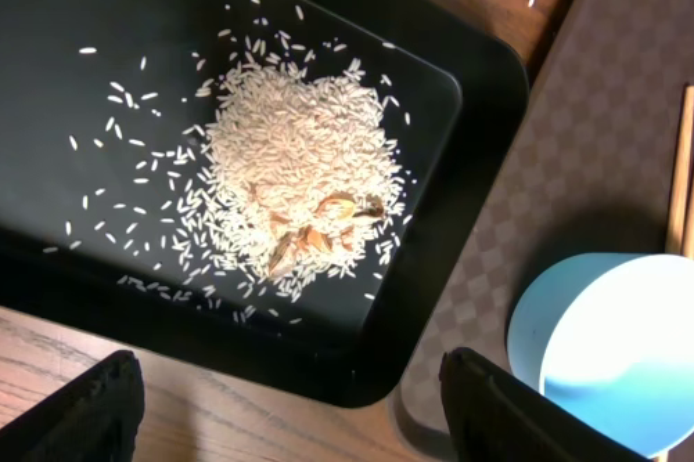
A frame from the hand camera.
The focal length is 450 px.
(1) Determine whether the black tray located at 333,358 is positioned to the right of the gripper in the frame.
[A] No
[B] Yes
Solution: B
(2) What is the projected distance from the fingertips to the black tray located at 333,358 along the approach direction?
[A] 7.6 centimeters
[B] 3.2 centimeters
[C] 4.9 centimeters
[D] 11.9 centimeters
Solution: D
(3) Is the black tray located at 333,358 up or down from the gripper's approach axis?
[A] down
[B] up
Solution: A
